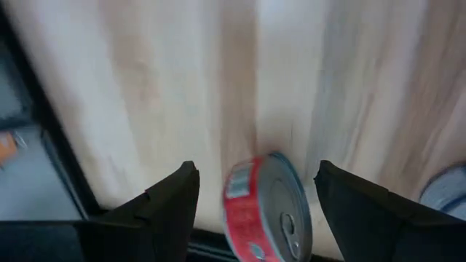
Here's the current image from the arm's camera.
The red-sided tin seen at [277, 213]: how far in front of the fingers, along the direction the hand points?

1.2 in more.

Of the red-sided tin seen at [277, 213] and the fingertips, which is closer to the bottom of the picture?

The red-sided tin seen at [277, 213] is nearer the bottom of the picture than the fingertips.

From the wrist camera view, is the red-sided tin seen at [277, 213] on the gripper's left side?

No.

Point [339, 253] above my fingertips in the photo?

No.

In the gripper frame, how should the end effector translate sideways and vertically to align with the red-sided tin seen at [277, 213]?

Move 0.7 in to the right and 1.8 in down.

